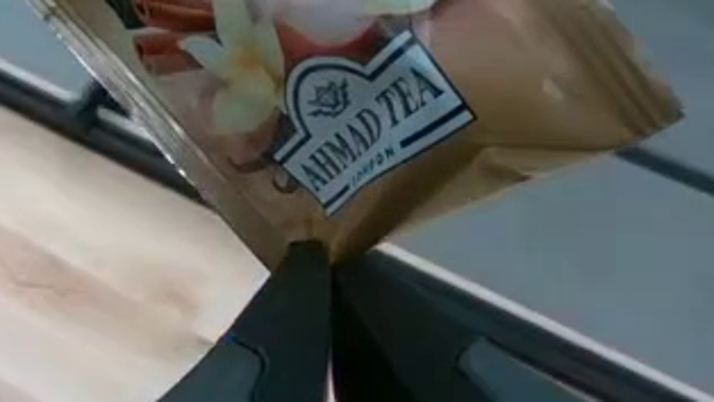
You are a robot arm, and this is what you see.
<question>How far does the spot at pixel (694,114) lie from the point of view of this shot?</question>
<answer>2222 millimetres</answer>
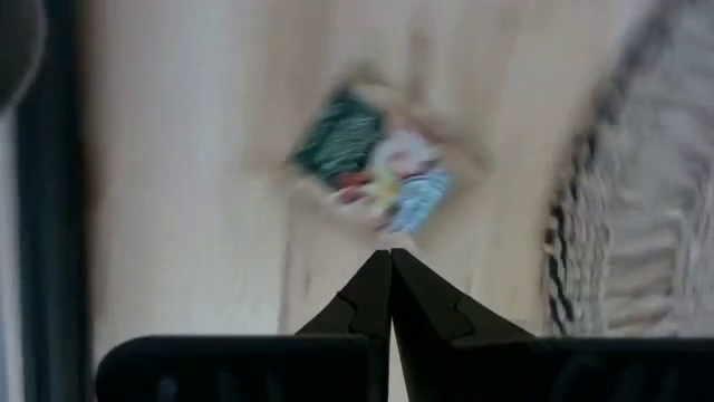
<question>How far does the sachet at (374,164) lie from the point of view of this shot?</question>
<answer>159 millimetres</answer>
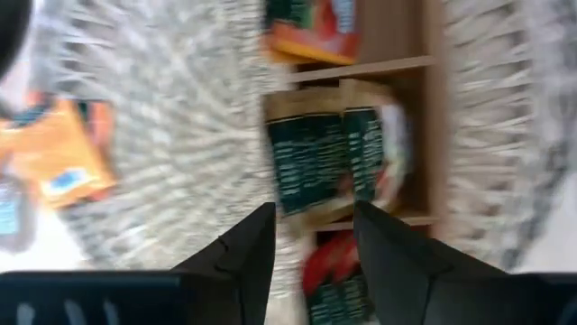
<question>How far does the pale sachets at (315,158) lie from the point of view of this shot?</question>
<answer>136 millimetres</answer>
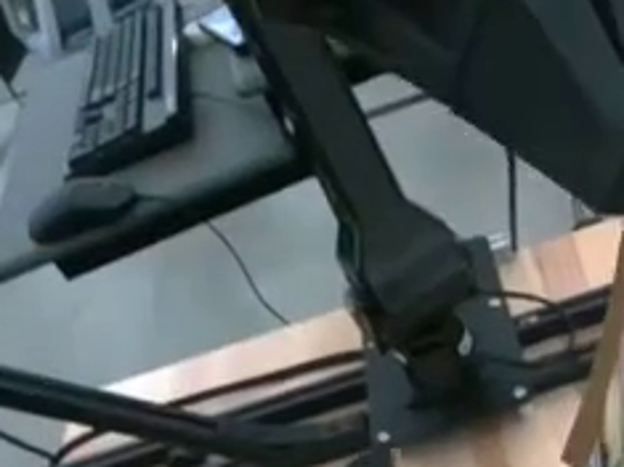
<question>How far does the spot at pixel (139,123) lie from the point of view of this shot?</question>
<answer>1076 millimetres</answer>
